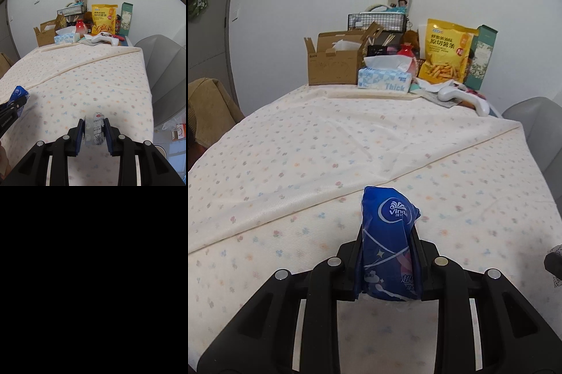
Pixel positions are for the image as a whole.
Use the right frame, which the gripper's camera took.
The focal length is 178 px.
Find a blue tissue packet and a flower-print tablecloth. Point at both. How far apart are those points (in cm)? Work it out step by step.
Blue tissue packet: at (388, 230), depth ≈ 9.7 cm
Flower-print tablecloth: at (317, 161), depth ≈ 22.2 cm
Offset in the image plane ≈ 10.8 cm
Depth offset = 22.2 - 9.7 = 12.5 cm
Straight-line distance = √(offset in the image plane² + depth offset²) = √(10.8² + 12.5²) = 16.5 cm
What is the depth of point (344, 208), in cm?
17.9
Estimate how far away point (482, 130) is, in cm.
30.9
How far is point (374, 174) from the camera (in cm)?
21.0
